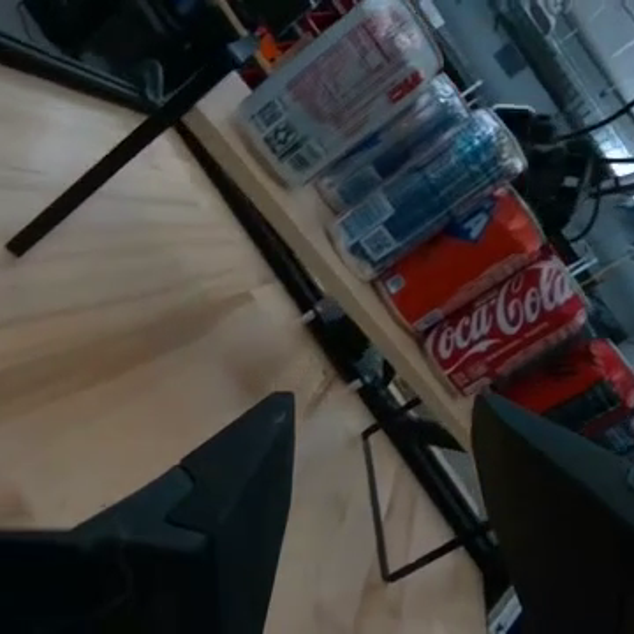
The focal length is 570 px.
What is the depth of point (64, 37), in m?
2.687
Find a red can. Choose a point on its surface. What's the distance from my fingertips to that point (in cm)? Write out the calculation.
Where the fingertips would meet: pixel (387, 422), depth ~ 11.0 cm
Red can: pixel (525, 316), depth ~ 41.7 cm
Ahead = object depth - fingertip depth = 41.7 - 11.0 = 30.7 cm
Right of the fingertips ~ 13.0 cm
Down from the fingertips ~ -2.4 cm
Distance = sqrt(ahead**2 + right**2 + down**2) = sqrt(30.7**2 + 13.0**2 + (-2.4)**2) = 33.4 cm
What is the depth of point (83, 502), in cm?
28.4
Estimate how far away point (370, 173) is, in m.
0.458
